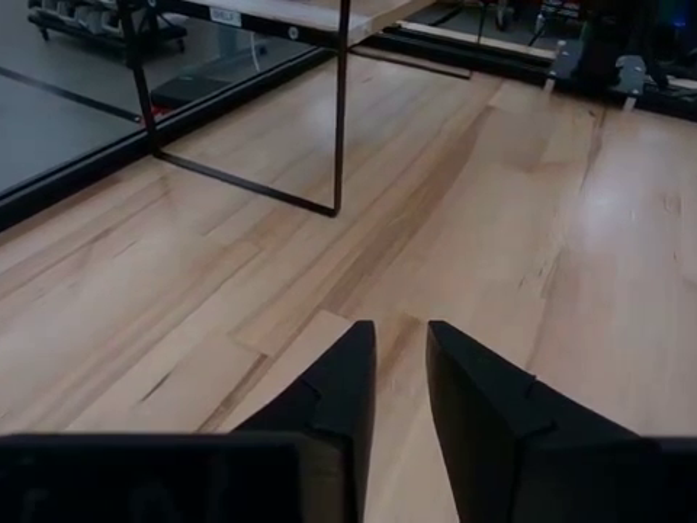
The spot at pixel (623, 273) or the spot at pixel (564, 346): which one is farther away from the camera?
The spot at pixel (623, 273).
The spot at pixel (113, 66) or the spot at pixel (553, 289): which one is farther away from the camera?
The spot at pixel (113, 66).
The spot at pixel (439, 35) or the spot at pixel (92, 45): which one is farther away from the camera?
The spot at pixel (92, 45).
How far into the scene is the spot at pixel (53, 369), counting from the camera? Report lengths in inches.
11 in.
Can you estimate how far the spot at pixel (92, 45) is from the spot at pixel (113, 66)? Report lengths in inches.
16 in.
